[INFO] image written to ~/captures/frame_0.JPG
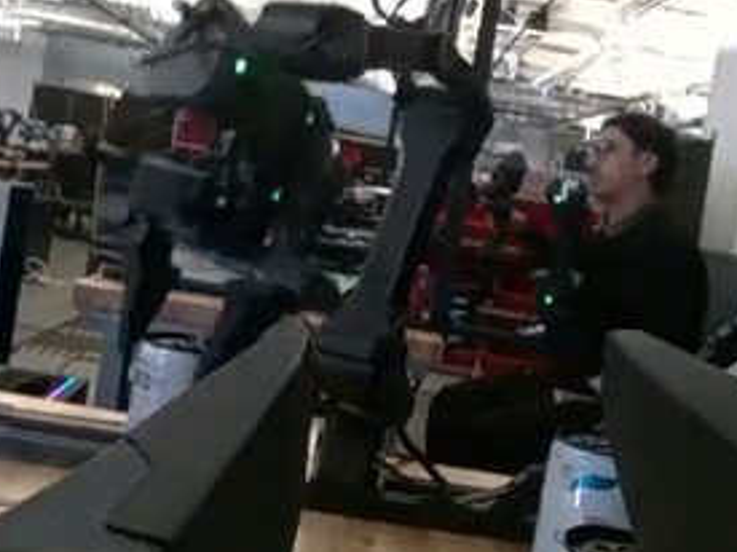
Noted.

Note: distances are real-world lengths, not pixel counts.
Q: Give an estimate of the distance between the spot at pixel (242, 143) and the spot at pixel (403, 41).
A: 21.2 cm
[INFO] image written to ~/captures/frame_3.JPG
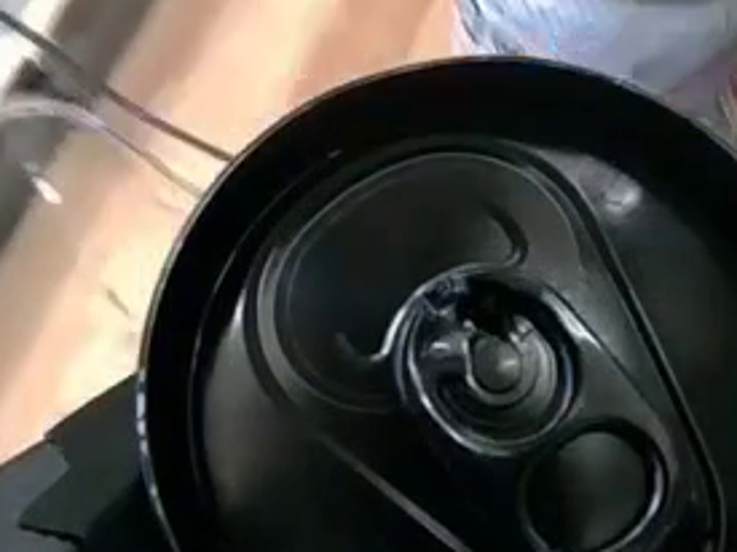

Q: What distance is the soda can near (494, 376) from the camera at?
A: 7.7 cm
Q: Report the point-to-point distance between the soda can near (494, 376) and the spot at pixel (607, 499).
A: 1.4 cm
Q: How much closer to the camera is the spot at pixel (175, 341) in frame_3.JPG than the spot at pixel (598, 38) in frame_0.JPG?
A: 478.8 cm
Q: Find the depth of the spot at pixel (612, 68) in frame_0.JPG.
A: 490.6 cm
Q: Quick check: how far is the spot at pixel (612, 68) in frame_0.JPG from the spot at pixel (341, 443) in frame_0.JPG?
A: 456.7 cm
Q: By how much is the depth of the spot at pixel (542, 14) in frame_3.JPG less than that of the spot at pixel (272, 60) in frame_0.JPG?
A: 41.7 cm
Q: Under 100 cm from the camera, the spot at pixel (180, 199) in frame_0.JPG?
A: yep
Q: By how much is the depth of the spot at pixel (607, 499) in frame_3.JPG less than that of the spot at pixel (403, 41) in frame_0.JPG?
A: 63.2 cm
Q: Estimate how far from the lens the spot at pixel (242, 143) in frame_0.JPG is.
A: 55.9 cm
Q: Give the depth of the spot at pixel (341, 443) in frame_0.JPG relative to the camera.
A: 78.3 cm
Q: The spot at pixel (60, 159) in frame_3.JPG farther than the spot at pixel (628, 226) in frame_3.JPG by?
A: 21.0 cm
